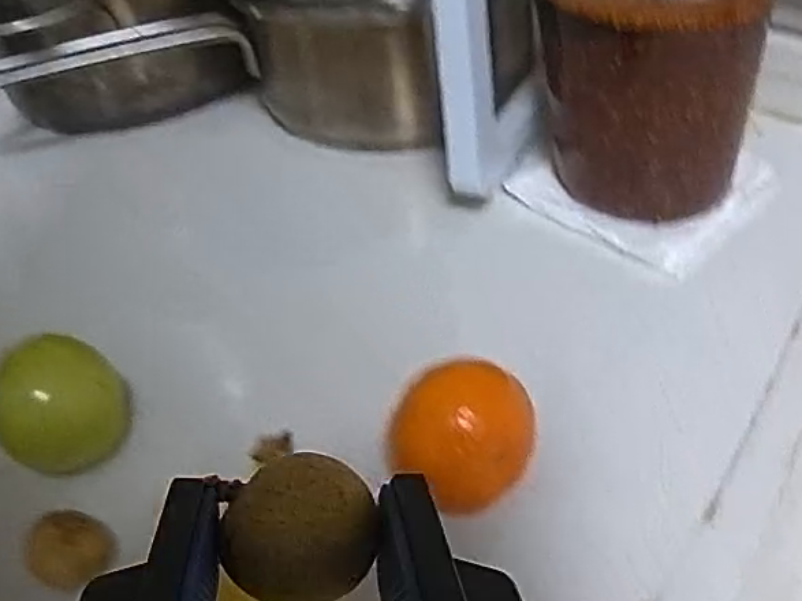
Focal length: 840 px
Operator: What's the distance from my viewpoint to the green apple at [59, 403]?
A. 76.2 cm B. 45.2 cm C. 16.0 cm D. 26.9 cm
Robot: D.
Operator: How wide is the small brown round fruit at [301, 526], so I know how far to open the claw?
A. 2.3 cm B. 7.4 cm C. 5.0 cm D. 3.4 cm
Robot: A.
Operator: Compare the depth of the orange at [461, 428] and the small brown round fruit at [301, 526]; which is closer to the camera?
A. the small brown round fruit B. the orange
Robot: A.
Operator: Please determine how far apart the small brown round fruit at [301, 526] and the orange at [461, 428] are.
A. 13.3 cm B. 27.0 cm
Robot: A.
